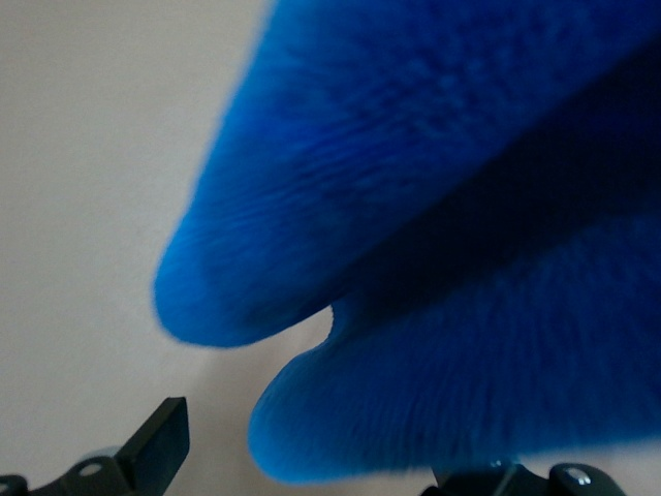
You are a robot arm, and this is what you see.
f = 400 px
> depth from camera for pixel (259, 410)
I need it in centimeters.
15.7 cm or so.
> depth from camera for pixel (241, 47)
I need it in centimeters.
40.3 cm or so.
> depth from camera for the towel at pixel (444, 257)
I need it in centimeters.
10.4 cm or so.
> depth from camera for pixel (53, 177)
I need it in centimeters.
31.7 cm or so.
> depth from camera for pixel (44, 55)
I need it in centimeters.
33.9 cm or so.
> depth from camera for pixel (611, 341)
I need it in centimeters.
7.9 cm or so.
